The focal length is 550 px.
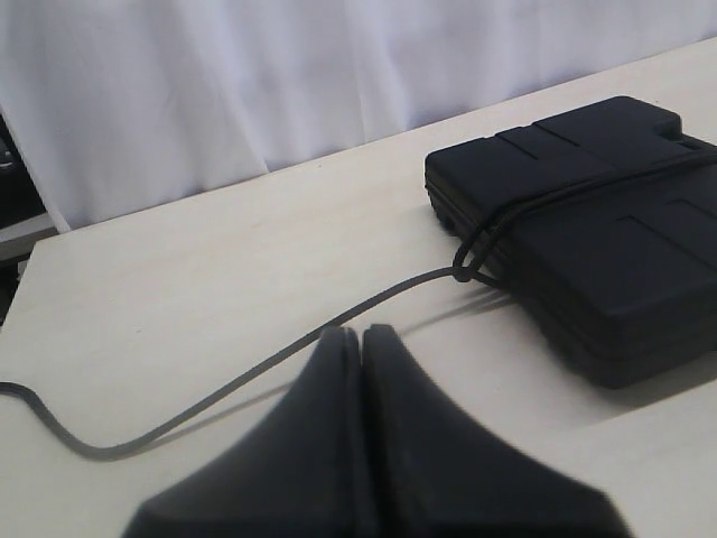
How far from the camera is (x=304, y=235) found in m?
0.53

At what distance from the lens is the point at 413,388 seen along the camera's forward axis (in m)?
0.09

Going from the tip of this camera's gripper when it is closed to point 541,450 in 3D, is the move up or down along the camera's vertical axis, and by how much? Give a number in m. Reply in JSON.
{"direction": "down", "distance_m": 0.079}

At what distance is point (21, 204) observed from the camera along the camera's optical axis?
0.69 metres

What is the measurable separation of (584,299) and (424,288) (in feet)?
0.48

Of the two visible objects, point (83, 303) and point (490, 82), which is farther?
point (490, 82)

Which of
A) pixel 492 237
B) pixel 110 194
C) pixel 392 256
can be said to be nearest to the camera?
pixel 492 237

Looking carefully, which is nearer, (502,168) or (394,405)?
(394,405)

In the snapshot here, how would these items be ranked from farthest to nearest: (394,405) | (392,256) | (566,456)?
1. (392,256)
2. (566,456)
3. (394,405)

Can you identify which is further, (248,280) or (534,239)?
(248,280)

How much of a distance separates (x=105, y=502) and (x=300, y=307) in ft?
0.60

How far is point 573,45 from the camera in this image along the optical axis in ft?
2.34

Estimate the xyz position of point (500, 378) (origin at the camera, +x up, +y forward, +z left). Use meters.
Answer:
(-0.084, 0.345, -0.090)

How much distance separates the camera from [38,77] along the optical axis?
54.0 centimetres

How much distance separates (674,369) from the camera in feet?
1.08

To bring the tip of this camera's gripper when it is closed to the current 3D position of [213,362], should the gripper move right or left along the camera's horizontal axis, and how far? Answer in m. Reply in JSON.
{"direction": "left", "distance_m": 0.106}

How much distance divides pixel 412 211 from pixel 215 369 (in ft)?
0.79

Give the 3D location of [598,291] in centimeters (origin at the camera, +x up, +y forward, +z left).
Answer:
(-2.6, 30.4, -13.3)

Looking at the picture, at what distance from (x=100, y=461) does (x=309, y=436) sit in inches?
13.11

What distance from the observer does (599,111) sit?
0.50 m

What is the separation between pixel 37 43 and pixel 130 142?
0.405ft

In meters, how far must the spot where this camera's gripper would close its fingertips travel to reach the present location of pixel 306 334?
0.30

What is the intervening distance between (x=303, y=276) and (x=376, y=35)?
12.35 inches

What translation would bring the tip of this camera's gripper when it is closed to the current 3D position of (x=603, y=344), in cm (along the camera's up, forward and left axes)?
(-2.2, 17.8, -13.1)

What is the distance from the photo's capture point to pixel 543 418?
0.32 m

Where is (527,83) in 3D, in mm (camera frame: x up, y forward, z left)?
(209, 724, -223)

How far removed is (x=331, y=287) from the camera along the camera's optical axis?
1.493 feet
